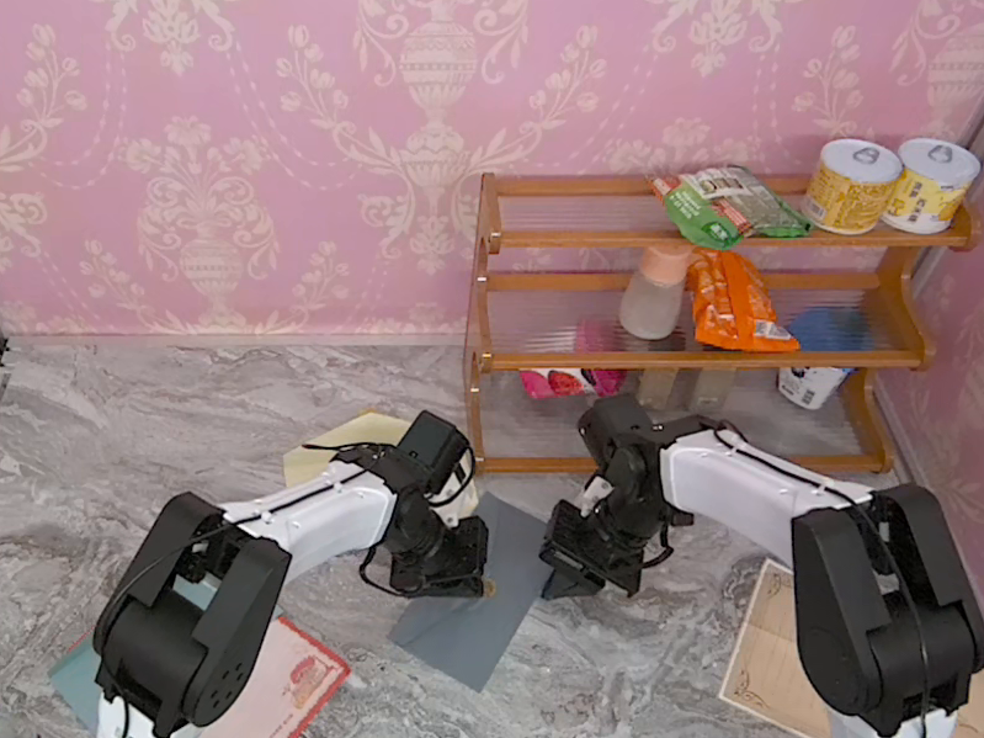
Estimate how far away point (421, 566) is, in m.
0.89
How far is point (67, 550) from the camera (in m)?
1.03
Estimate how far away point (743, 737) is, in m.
0.89
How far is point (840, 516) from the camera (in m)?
0.57
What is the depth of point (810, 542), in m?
0.56
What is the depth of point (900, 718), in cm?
56.3
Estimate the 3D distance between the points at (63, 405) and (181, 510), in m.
0.63
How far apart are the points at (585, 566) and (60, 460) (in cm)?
63.2
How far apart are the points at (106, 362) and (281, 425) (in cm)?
26.3
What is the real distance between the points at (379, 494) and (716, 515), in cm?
26.0
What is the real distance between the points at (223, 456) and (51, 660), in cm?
30.4
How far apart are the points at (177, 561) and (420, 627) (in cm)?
42.7
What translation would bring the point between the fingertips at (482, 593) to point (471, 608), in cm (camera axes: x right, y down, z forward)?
-1.3, 1.4, -1.0
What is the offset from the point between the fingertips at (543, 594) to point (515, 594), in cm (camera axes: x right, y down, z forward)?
-2.8, 0.3, 1.5
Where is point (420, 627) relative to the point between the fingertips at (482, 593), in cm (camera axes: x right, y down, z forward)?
-6.7, 3.2, -2.3
